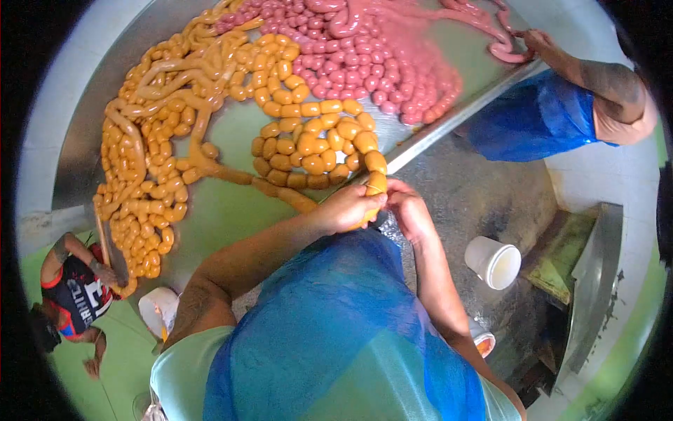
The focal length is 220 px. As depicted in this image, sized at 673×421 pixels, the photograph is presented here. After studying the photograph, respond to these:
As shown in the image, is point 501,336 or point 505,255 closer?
point 505,255

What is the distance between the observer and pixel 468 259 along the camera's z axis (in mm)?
1384

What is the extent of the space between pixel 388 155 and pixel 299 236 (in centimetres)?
33.5

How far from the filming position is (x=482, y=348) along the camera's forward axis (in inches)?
52.62

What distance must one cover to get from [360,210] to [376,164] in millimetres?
127

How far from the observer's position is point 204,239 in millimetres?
534

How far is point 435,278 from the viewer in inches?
14.50

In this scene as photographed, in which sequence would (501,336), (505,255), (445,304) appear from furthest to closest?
1. (501,336)
2. (505,255)
3. (445,304)

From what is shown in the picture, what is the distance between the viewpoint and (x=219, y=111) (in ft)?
1.549

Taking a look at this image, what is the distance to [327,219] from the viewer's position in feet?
1.027

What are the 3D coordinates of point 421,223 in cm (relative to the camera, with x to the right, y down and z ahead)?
(13.4, 1.3, 36.7)

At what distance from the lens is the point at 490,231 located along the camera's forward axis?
1462 millimetres

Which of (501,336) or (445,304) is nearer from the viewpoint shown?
(445,304)

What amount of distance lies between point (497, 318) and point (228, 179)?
2453mm

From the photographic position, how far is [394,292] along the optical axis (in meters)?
0.302

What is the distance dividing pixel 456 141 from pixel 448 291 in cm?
126.3

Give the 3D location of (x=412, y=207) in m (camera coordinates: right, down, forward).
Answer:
(0.116, -0.015, 0.365)

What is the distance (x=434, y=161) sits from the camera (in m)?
1.319

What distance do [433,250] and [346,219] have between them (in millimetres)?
179

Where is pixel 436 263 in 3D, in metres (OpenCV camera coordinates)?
(0.168, 0.089, 0.369)

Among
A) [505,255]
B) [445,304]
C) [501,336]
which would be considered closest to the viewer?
[445,304]

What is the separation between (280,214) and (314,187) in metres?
0.110
